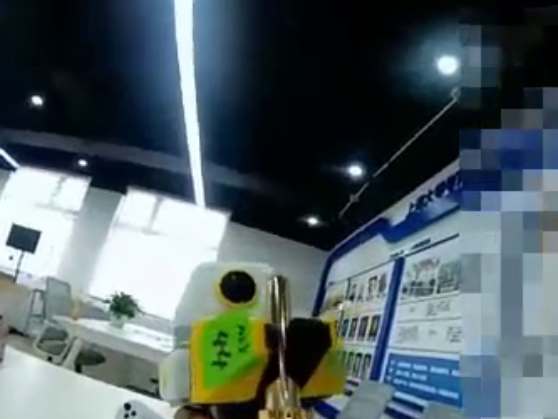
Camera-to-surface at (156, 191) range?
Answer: approximately 538 cm
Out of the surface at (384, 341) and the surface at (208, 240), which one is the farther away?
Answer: the surface at (208, 240)
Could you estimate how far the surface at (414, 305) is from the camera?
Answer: approximately 233 cm
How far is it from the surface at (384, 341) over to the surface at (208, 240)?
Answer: approximately 323 cm
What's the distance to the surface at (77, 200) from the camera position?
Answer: approximately 499 cm
